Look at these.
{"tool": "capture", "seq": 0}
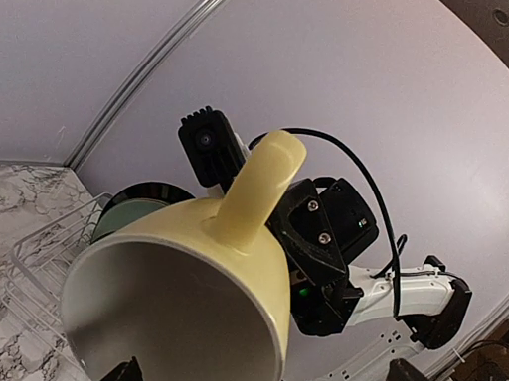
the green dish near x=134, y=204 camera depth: 21.2 inches.
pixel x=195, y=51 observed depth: 29.7 inches.
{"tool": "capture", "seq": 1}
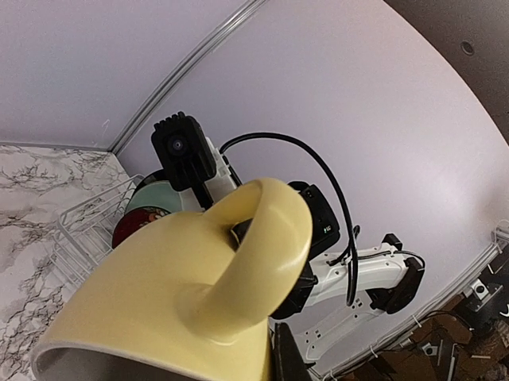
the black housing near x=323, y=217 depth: 10.0 inches.
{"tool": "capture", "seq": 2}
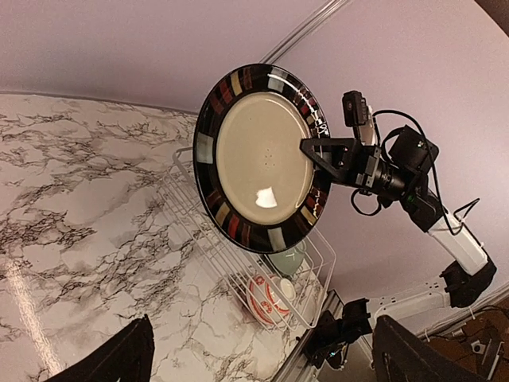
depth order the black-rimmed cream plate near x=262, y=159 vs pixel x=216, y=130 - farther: The black-rimmed cream plate near x=262, y=159.
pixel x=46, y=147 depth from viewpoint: 14.3 inches.
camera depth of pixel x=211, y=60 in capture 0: 29.4 inches.
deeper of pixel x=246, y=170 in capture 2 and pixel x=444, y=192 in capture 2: Pixel x=444, y=192 in capture 2.
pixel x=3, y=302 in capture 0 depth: 13.8 inches.
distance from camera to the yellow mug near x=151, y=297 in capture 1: 2.4 inches.
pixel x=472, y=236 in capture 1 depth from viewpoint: 24.0 inches.
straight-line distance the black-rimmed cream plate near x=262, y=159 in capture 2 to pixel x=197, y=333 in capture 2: 11.8 inches.
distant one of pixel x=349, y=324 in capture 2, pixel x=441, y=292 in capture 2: Pixel x=349, y=324 in capture 2.
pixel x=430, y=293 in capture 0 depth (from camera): 14.7 inches.
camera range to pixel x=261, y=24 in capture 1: 27.0 inches.
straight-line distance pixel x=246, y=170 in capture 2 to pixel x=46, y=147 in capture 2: 14.5 inches.
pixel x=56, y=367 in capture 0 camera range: 13.5 inches.
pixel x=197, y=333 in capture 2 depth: 15.5 inches.
